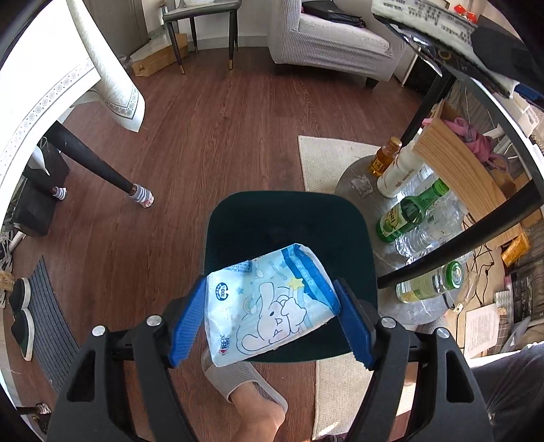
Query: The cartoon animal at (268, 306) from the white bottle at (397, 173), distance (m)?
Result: 0.442
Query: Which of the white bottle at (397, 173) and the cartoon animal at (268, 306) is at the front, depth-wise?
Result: cartoon animal
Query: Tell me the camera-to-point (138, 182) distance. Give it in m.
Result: 0.609
